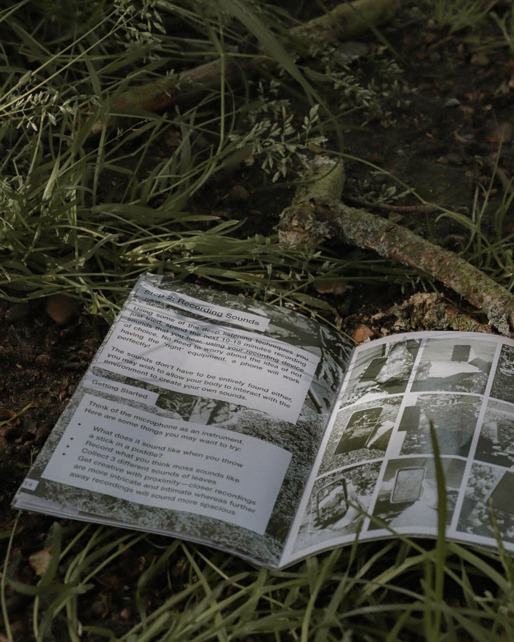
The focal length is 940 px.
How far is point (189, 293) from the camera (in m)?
0.628
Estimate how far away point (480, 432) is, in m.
0.534
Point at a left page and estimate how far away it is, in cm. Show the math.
Pixel: (193, 421)
Opposite edges: (16, 506), (345, 341)
Size in the image = √((345 − 16)² + (506 − 341)²) = 368 px
Real size ≈ 21.8 cm
Depth = focal length × real size ÷ size in the image = 940 × 21.8 ÷ 368 = 55.7 cm
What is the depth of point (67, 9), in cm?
73.3
